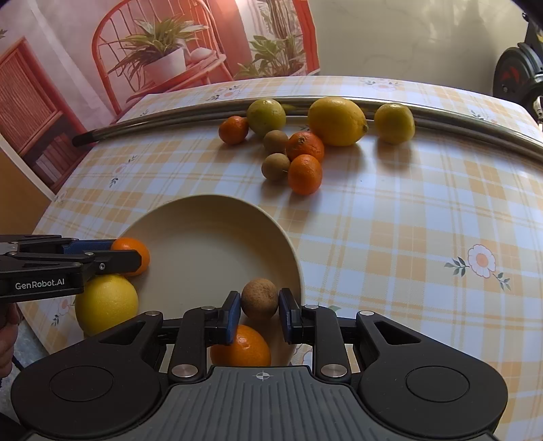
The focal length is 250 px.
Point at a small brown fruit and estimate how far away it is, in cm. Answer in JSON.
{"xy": [259, 294], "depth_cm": 13.4}
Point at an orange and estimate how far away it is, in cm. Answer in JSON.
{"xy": [304, 170], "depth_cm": 20.8}
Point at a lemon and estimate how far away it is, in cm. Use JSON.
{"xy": [108, 302], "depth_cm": 16.4}
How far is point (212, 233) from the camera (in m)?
0.225
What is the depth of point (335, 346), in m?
0.069
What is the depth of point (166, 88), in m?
0.665
